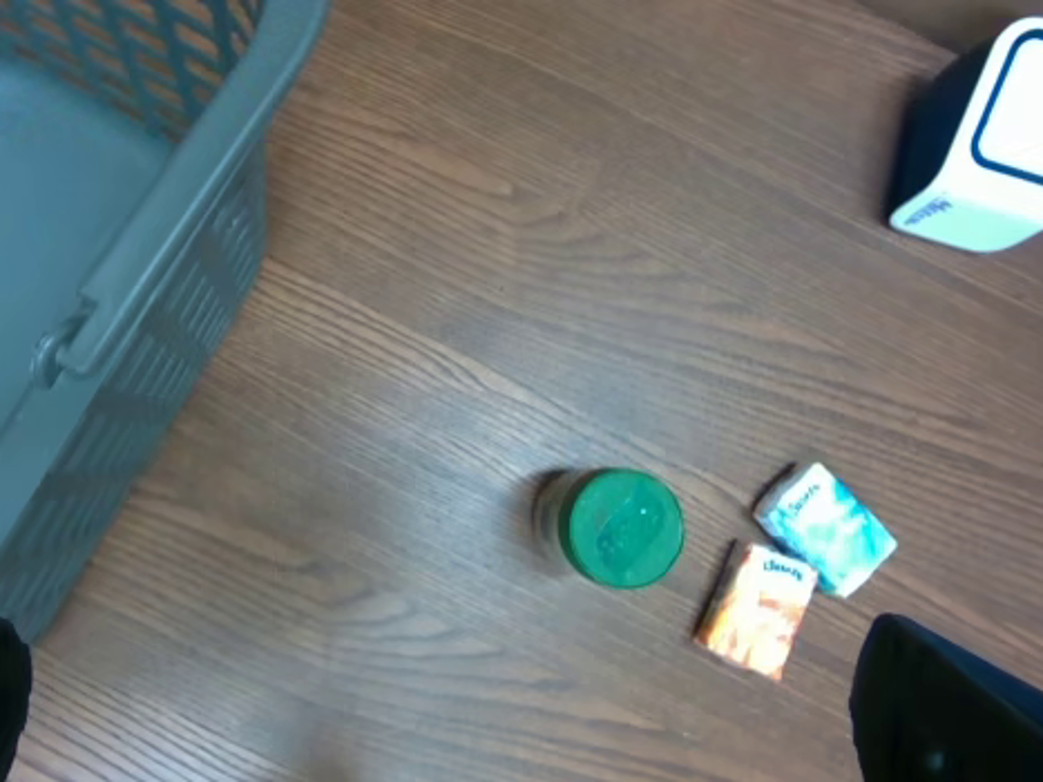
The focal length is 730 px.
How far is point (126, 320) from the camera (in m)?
0.22
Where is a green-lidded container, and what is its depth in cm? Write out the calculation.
Location: (606, 510)
Edge pixels: (608, 470), (608, 586)
Span in pixels = 586 - 470 = 116 px
Real span ≈ 6.3 cm
Depth = focal length · real span / span in pixels = 730 · 6.3 / 116 = 39.6 cm
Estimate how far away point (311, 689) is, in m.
0.46
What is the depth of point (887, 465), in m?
0.50
